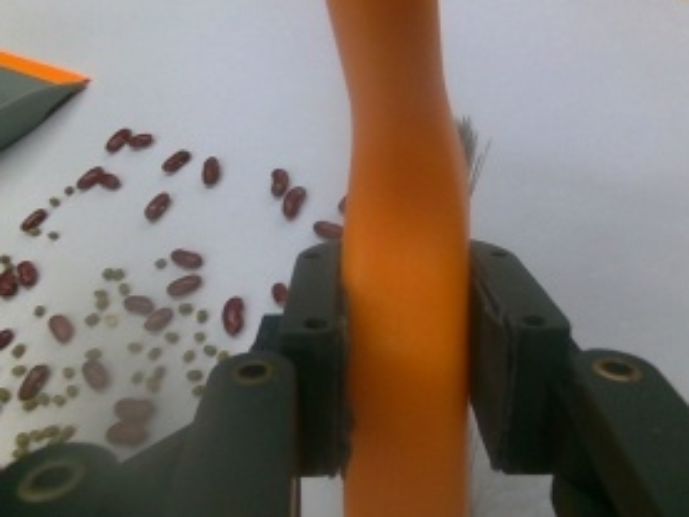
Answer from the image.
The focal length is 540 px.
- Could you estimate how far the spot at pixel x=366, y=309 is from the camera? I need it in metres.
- 0.088 m
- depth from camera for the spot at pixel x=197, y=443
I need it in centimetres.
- 5.8 cm
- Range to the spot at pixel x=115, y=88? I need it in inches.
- 13.0 in
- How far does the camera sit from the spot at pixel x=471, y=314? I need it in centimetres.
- 9.2 cm
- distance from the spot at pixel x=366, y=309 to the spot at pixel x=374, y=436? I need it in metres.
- 0.020 m
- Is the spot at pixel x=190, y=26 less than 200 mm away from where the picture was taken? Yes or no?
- no
